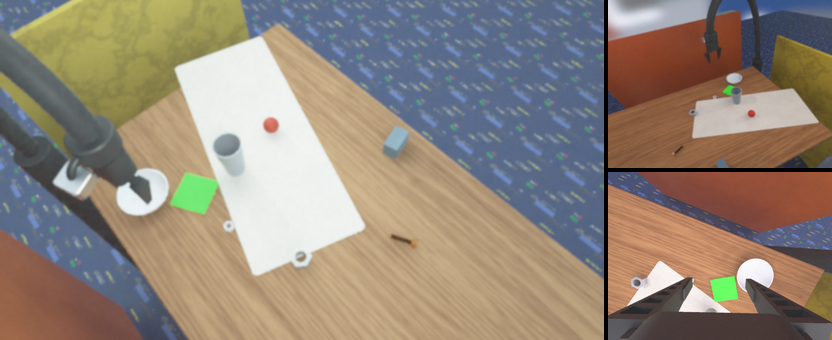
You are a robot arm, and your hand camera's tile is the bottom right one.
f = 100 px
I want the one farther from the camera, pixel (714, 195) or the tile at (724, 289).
It's pixel (714, 195).
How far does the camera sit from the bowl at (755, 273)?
32.3cm, roughly.
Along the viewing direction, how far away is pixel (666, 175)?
Depth: 59.0cm.
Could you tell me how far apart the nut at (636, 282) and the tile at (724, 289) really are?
About 30.0cm, straight-line.
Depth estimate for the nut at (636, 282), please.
32.8cm, roughly.
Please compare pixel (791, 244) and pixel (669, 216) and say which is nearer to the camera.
Pixel (669, 216) is closest.
